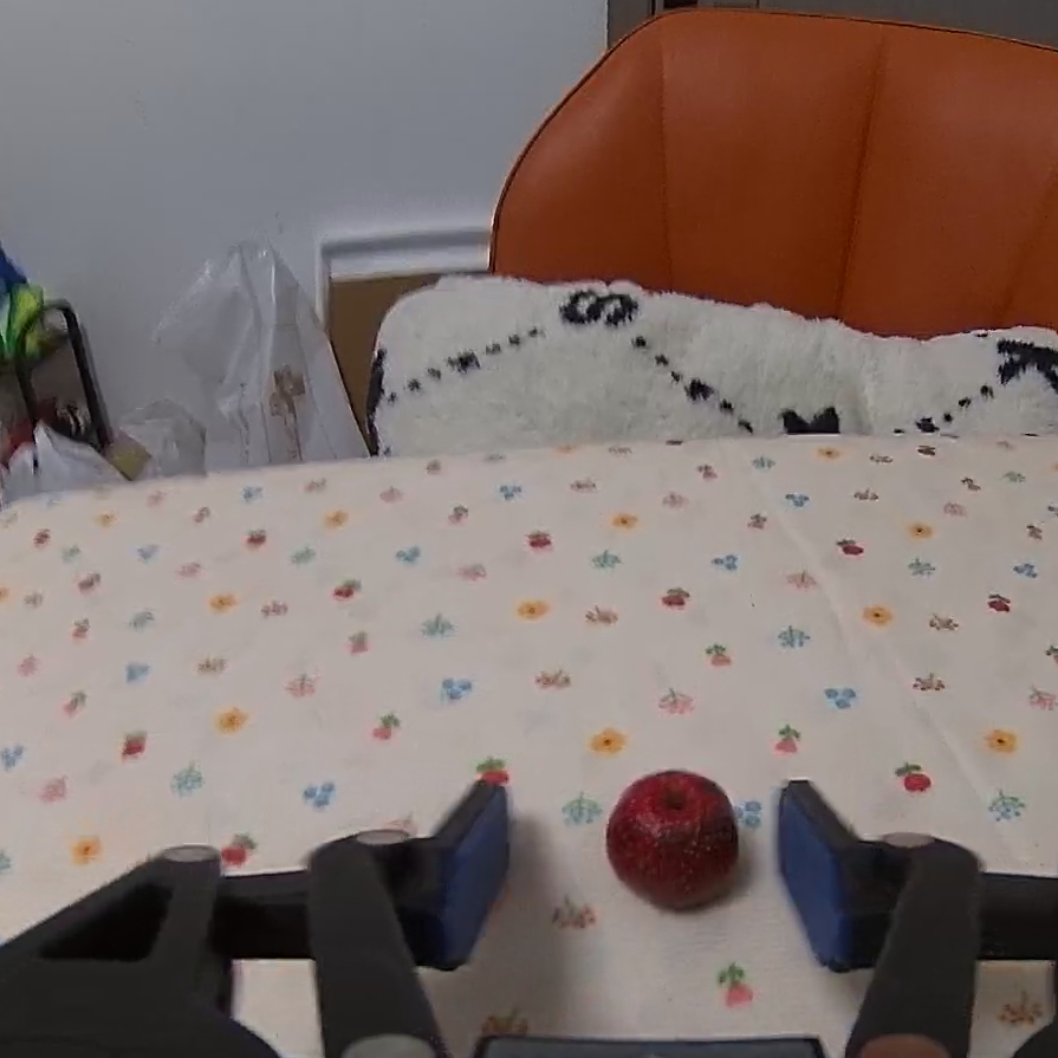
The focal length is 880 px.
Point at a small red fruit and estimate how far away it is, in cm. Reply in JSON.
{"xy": [672, 839], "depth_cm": 14.7}
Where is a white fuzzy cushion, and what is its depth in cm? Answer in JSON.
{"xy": [481, 359], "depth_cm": 53.0}
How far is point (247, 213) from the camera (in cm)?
127.8
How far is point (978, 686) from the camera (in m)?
0.200
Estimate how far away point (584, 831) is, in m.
0.168
